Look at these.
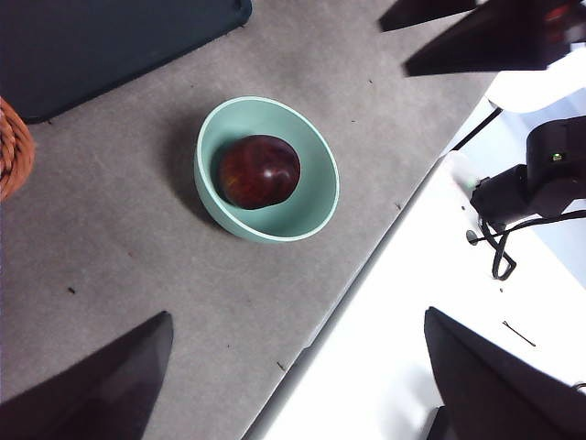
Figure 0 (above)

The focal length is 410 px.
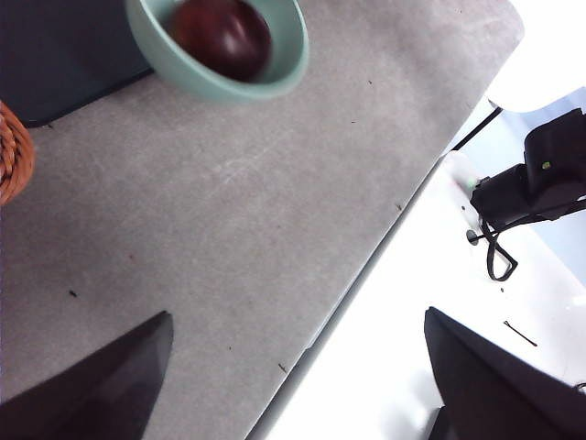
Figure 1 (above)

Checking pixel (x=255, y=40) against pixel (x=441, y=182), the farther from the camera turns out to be pixel (x=441, y=182).
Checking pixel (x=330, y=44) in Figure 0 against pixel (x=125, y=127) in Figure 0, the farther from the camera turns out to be pixel (x=330, y=44) in Figure 0.
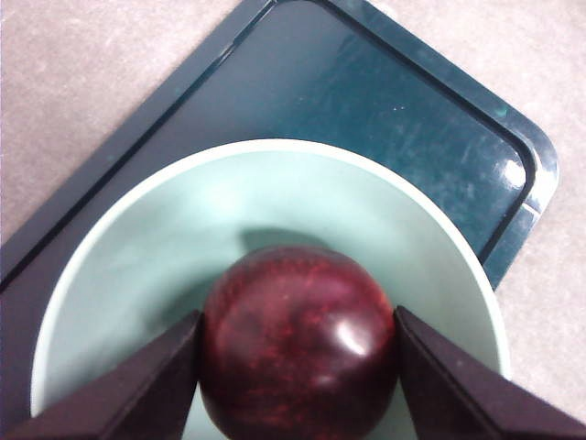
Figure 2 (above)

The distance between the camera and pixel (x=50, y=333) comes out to ten centimetres.
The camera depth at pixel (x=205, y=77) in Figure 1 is twenty-seven centimetres.
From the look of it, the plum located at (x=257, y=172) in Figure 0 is thirty-one centimetres from the camera.
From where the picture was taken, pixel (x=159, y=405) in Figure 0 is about twenty-eight centimetres away.
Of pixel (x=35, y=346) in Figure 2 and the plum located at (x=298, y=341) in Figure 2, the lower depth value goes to the plum located at (x=298, y=341) in Figure 2.
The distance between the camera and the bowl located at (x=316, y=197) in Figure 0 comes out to thirty-six centimetres.
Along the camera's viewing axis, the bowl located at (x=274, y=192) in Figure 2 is fourteen centimetres out.
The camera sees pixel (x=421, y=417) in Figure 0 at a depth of thirty-eight centimetres.
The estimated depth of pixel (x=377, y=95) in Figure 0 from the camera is fifty centimetres.
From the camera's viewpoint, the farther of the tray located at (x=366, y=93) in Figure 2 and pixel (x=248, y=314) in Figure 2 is the tray located at (x=366, y=93) in Figure 2.
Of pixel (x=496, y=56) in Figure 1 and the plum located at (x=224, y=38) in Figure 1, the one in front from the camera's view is the plum located at (x=224, y=38) in Figure 1.
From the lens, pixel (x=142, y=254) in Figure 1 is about thirty centimetres away.
